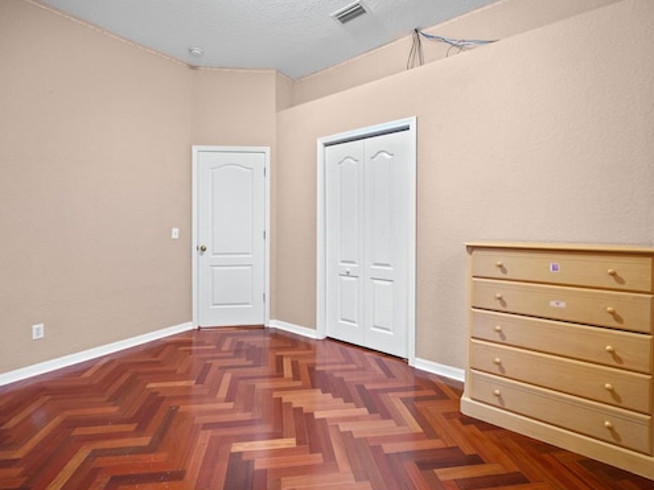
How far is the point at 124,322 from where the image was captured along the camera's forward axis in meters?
3.48

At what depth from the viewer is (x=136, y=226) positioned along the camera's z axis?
3.58 meters

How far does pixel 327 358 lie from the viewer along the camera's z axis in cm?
325

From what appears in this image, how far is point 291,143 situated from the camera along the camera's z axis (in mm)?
4048

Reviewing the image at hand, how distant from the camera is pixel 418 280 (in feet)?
10.0

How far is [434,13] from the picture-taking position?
127 inches

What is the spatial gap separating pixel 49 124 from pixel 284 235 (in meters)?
2.41

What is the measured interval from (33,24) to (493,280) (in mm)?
4028

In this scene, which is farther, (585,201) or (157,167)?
(157,167)

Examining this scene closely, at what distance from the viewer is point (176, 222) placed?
13.0 ft

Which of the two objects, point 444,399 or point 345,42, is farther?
point 345,42

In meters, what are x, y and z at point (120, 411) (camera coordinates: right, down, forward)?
(-1.36, 1.10, 2.22)

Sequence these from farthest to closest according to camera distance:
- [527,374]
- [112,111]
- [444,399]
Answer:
[112,111], [444,399], [527,374]

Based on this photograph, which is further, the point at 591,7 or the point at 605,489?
the point at 591,7

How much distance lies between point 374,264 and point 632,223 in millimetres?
1888

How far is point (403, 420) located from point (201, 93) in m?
3.99

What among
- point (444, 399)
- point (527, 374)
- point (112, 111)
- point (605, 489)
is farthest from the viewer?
point (112, 111)

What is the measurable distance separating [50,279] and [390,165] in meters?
3.16

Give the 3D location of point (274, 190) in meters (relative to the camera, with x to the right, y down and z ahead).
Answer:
(-0.64, -0.65, 4.20)

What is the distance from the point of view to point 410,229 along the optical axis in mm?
3109

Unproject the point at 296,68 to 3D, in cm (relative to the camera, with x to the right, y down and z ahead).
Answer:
(-37, -209, 418)

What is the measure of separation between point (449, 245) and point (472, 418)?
1273 mm

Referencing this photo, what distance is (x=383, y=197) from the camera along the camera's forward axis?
3.35 meters
